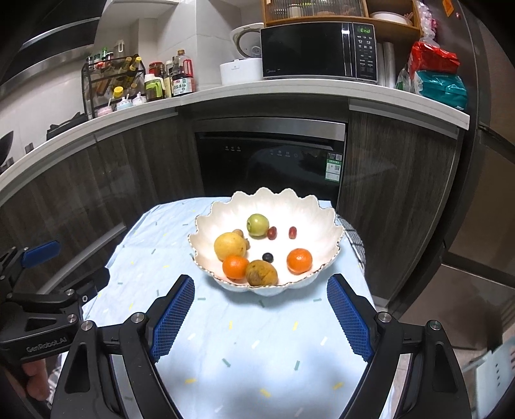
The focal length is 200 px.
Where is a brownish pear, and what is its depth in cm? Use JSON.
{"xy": [261, 273], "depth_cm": 27.3}
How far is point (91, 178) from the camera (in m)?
0.46
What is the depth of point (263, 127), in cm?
57.5
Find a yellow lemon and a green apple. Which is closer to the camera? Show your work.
Yellow lemon: at (229, 246), depth ≈ 33.7 cm
Green apple: at (257, 224), depth ≈ 40.3 cm
Depths: 33.7 < 40.3
Closer: yellow lemon
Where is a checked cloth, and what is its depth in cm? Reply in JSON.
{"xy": [354, 245], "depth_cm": 39.2}
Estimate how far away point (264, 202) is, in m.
0.47
